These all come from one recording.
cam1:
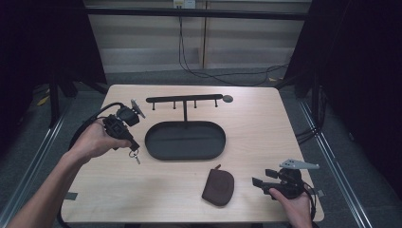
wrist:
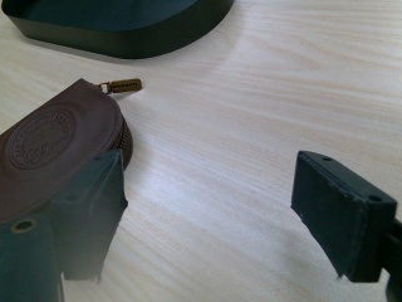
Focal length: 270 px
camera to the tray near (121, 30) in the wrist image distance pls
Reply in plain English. Relative to the camera, the tray near (121, 30) in the wrist image sits at a depth of 8.5 inches.
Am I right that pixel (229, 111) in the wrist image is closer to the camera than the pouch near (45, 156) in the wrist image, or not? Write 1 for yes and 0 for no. 0
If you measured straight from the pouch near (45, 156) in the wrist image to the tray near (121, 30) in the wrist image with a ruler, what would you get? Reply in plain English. Measured in 3D, the distance from the pouch near (45, 156) in the wrist image to the tray near (121, 30) in the wrist image is 4.7 inches.
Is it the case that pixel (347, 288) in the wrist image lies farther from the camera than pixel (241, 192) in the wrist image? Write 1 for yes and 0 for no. 0
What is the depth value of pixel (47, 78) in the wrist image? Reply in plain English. Pixel (47, 78) in the wrist image sits 10.1 inches from the camera.
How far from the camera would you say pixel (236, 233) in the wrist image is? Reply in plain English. Judging by eye, pixel (236, 233) in the wrist image is 5.7 inches from the camera.
